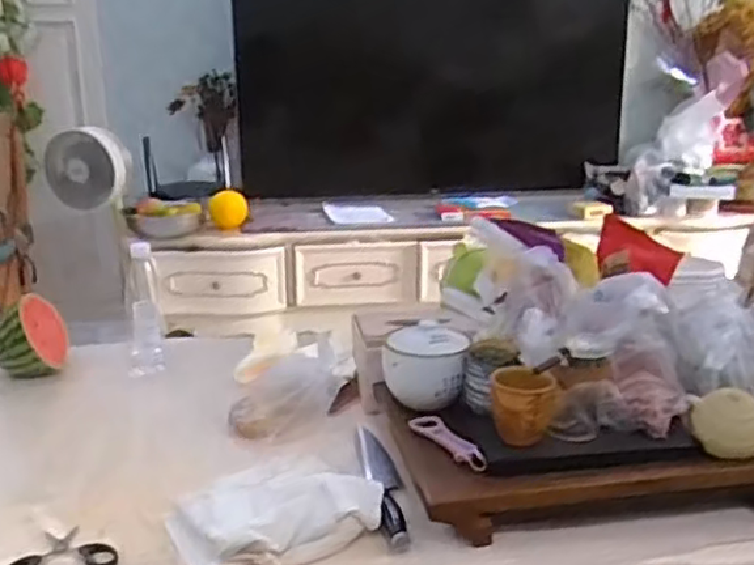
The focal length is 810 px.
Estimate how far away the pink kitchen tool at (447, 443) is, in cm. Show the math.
Opposite edges: (414, 417), (486, 468)
Real size across the line of sight ≈ 11.1 cm
Apparent size = √((486 - 414)² + (468 - 417)²) = 88 px
Distance from the camera = focal length × real size / apparent size = 810 × 11.1 / 88 = 102.2 cm
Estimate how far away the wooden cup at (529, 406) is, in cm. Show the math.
Opposite edges: (524, 366), (524, 447)
Real size across the line of sight ≈ 9.8 cm
Apparent size = 447 - 366 = 81 px
Distance from the camera = focal length × real size / apparent size = 810 × 9.8 / 81 = 98.0 cm
